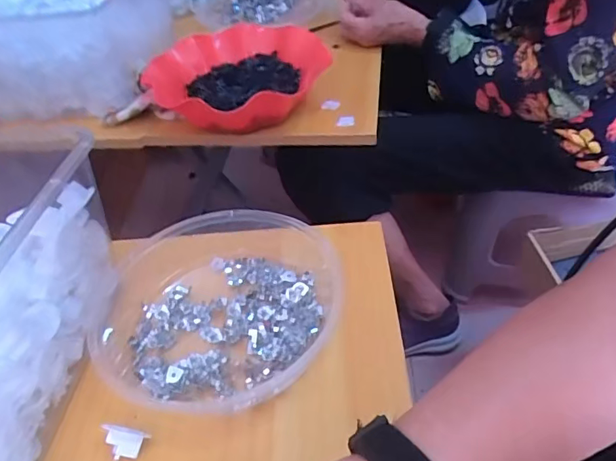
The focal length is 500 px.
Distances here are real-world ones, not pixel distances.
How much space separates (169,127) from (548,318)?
520 millimetres

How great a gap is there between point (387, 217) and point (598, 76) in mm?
337

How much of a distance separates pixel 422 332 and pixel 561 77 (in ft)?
1.576

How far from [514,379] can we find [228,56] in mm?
616

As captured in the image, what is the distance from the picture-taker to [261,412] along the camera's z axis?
35.1 centimetres

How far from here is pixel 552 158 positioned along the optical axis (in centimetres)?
71.4

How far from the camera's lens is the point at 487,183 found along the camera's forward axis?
76.9cm

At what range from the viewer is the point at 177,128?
0.634 m

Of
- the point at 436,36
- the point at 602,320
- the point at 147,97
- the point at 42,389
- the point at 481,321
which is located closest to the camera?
the point at 602,320

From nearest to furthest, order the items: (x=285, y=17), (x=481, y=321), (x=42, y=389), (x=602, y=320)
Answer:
(x=602, y=320), (x=42, y=389), (x=285, y=17), (x=481, y=321)

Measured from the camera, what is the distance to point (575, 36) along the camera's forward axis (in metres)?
0.582

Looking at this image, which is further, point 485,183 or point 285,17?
point 285,17

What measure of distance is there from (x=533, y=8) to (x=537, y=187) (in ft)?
0.856

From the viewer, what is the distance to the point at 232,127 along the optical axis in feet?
1.941

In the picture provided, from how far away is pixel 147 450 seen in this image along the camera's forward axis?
334 millimetres

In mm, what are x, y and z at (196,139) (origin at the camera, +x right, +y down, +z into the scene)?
(-141, -115, 638)

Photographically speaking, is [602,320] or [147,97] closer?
[602,320]

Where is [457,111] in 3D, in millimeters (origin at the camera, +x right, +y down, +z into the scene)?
(225, -179, 755)

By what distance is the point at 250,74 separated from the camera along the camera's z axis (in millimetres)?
692

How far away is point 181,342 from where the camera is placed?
0.399 metres

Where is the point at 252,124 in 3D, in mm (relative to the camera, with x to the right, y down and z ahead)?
(-65, -125, 593)

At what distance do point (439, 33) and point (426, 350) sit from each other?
548 mm

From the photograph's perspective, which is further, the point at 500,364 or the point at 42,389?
the point at 42,389
